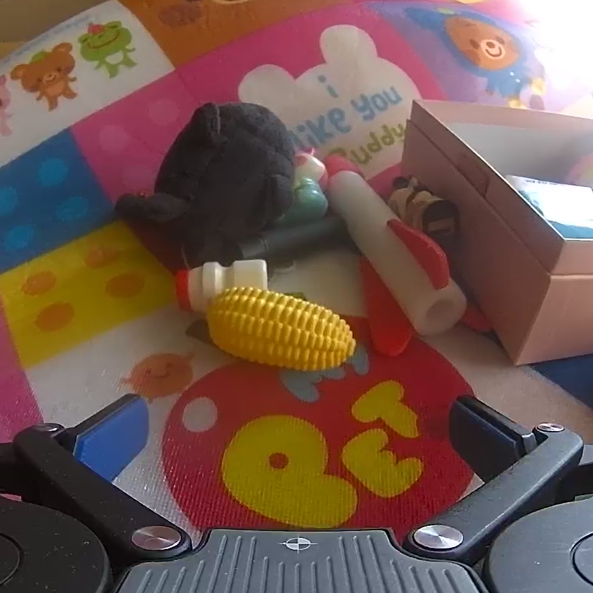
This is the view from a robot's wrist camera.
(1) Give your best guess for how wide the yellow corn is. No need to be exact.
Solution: 30 millimeters.
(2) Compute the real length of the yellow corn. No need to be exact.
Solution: 65 millimeters.
